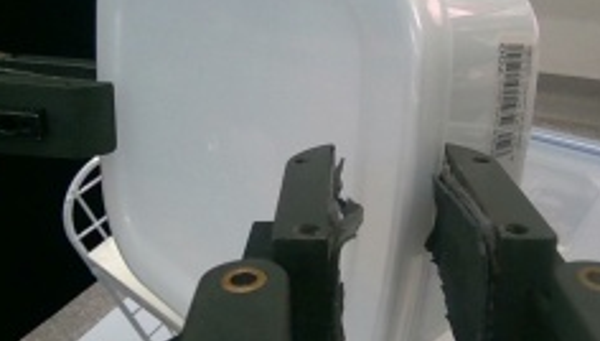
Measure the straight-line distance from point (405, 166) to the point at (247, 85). 2.7in
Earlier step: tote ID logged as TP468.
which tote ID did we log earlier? The logged tote ID was TP468.
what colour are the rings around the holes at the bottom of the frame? gold / brass
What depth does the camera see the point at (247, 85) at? 6.4in
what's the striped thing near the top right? a barcode label
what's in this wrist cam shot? Dark gripper fingers with ragged pads are at the edge of a translucent whitish plastic container, with a white wire rack behind it and another dark gripper-like part at the left.
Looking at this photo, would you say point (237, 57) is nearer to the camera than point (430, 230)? nope
